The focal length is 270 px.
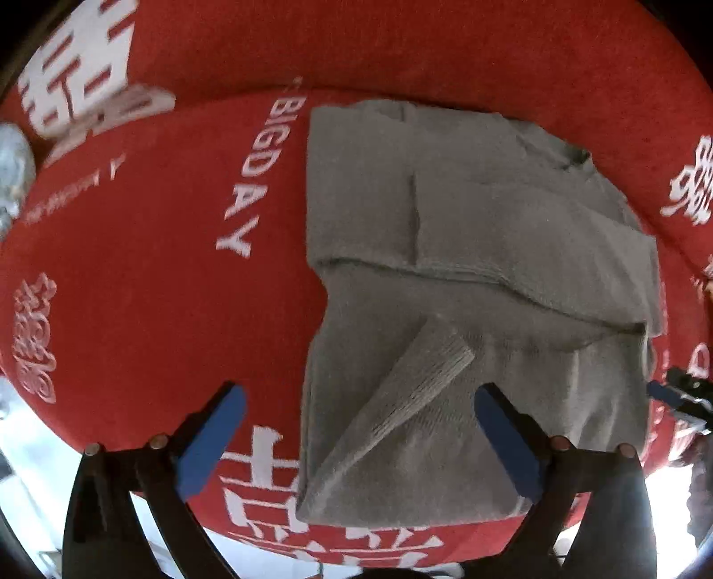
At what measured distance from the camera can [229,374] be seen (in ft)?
0.718

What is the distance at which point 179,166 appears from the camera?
0.253 meters

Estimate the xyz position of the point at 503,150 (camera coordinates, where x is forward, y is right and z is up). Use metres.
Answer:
(0.207, 0.141, 0.145)

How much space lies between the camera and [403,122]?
8.04 inches

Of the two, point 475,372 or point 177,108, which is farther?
point 177,108

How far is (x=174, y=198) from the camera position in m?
0.249

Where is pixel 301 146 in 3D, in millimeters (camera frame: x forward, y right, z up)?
(249, -57, 161)

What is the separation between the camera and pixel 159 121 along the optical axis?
25.2cm

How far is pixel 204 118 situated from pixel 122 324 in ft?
0.891

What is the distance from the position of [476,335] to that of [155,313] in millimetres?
300

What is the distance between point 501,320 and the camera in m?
0.187

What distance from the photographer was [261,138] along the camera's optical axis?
250mm

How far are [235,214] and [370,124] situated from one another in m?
0.152

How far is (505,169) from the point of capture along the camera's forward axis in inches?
8.03

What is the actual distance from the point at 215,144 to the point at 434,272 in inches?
11.05
